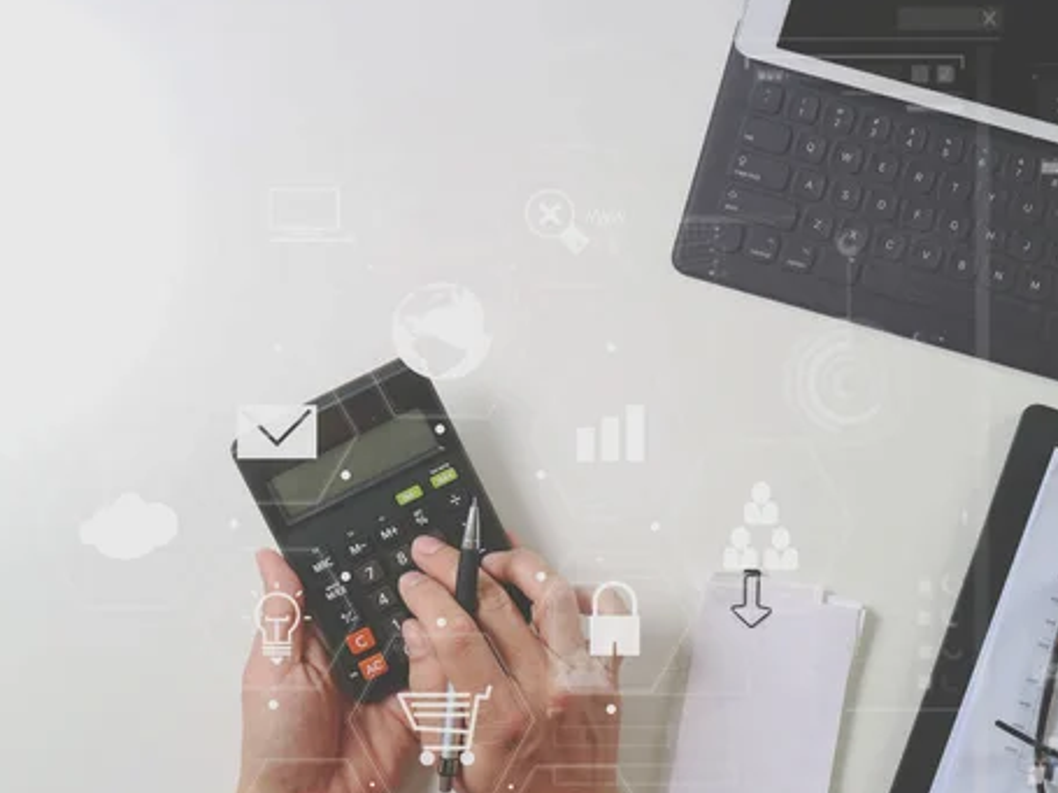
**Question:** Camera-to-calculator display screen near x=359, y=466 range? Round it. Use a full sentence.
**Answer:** Judging by eye, the calculator display screen near x=359, y=466 is 82 centimeters from the camera.

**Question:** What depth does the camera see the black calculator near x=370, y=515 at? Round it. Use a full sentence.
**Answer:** Relative to the camera, the black calculator near x=370, y=515 sits at a depth of 82 centimeters.

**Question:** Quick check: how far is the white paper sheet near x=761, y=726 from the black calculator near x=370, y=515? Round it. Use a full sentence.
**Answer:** The straight-line distance between the white paper sheet near x=761, y=726 and the black calculator near x=370, y=515 is 22 centimeters.

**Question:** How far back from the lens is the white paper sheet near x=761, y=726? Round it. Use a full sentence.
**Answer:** Along the camera's viewing axis, the white paper sheet near x=761, y=726 is 83 centimeters out.

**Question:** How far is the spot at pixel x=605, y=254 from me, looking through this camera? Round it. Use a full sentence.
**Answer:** In camera coordinates, the spot at pixel x=605, y=254 has a depth of 85 centimeters.

